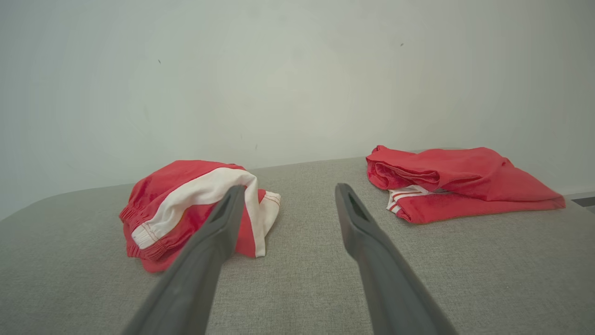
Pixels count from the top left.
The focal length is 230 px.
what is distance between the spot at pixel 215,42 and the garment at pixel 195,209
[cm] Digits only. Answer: 45.7
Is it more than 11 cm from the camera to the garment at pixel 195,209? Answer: Yes
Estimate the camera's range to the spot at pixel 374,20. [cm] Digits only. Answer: 48.3
